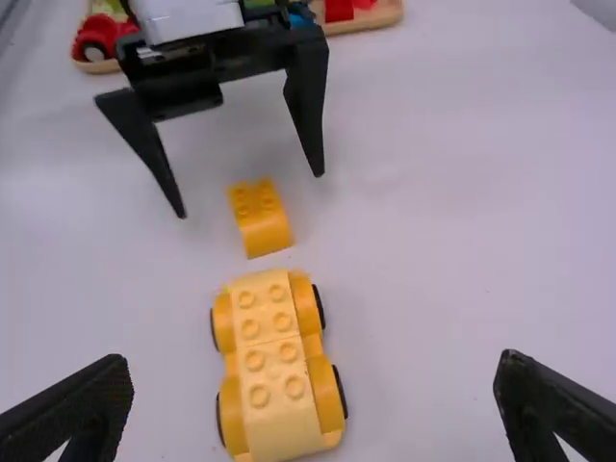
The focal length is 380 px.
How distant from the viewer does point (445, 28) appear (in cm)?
42.2

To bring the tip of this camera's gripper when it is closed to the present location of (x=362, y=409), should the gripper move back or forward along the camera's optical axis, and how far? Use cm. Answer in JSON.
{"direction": "forward", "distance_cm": 10.3}

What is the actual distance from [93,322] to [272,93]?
255 mm

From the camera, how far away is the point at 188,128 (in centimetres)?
34.4

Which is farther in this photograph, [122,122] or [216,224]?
[216,224]

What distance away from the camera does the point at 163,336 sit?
22.8 centimetres

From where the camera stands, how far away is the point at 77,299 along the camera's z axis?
24.6 cm

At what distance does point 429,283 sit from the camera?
9.38 inches

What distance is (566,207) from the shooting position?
0.267 m

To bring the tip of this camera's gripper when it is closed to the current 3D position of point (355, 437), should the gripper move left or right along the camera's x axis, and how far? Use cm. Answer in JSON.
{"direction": "right", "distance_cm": 2.3}

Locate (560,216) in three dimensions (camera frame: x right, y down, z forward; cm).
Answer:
(17.7, -1.4, 26.3)

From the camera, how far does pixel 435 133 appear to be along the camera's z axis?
1.051 feet

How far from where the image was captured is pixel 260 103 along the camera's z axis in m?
0.360

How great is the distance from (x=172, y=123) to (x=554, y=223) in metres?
0.325

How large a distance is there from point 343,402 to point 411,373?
47 millimetres

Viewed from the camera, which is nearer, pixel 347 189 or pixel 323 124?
pixel 347 189

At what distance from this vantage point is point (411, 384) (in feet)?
0.668

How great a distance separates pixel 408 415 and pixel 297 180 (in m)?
0.182

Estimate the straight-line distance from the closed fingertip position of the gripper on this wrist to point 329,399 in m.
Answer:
0.088

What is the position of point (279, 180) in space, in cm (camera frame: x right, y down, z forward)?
(-2.3, -4.3, 29.9)

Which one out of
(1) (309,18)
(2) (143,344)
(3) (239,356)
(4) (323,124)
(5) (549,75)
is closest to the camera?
(3) (239,356)

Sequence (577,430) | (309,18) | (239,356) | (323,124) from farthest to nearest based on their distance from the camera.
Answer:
1. (309,18)
2. (323,124)
3. (239,356)
4. (577,430)

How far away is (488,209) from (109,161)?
0.310 meters

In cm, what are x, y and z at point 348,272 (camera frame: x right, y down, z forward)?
(2.6, 2.4, 24.6)

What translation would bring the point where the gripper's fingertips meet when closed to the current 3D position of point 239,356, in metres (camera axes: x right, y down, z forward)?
(-0.034, 0.023, 0.084)

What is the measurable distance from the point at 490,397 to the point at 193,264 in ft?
0.642
